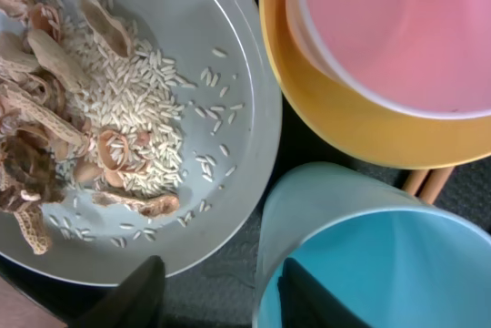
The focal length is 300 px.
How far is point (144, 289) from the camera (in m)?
0.072
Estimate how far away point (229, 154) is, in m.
0.157
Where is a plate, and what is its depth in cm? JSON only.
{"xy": [395, 140], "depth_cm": 11.6}
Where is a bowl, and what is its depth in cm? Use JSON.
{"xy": [399, 41], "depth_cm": 13.8}
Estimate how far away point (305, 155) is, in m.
0.160
